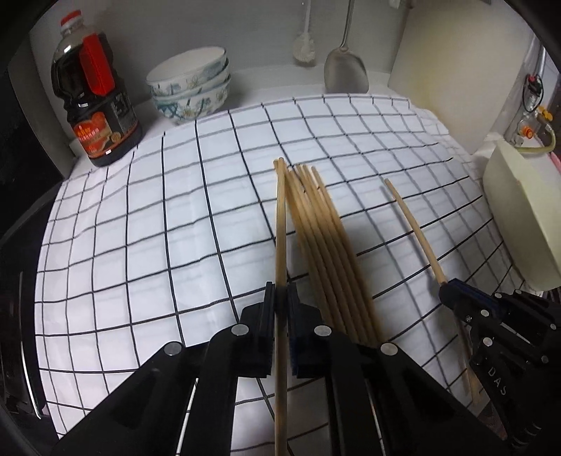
Any idea how far the spot at column 453, row 195 is from the stacked floral ceramic bowls at column 191, row 88? (Unit: m) Around 0.365 m.
Any idea how far the spot at column 460, row 212 is from the spot at column 370, row 141? (Unit: m) Around 0.158 m.
Any idea how far the spot at column 438, row 140 is from the spot at column 118, row 274? (Unit: m) Around 0.500 m.
Any idea how far the spot at column 356, row 300 is from the spot at column 341, row 354? (Unit: m) Around 0.098 m.
Check the photo: how much farther is the stacked floral ceramic bowls at column 191, row 88 than the spot at column 118, row 274? (Unit: m) About 0.043 m further away.
Identify the one closer to the camera: the spot at column 438, row 140 or the spot at column 460, row 212. The spot at column 460, row 212 is closest.
